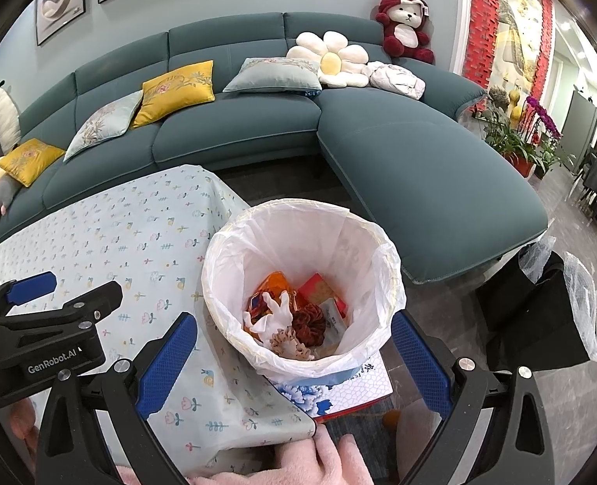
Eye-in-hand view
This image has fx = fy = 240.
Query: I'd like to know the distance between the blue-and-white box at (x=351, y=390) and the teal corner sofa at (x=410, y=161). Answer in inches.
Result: Approximately 22.6in.
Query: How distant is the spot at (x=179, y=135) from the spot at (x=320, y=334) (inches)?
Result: Close to 33.9in.
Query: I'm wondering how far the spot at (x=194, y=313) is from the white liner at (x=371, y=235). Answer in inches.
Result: Roughly 10.2in in a straight line.
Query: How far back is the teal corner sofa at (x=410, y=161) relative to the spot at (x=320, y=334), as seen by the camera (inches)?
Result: By about 8.2in.
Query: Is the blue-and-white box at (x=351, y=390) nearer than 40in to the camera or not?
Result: Yes.
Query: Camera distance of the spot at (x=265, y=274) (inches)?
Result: I'd estimate 17.9in.
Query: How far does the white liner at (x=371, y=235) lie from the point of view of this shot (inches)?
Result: Its depth is about 13.1in.
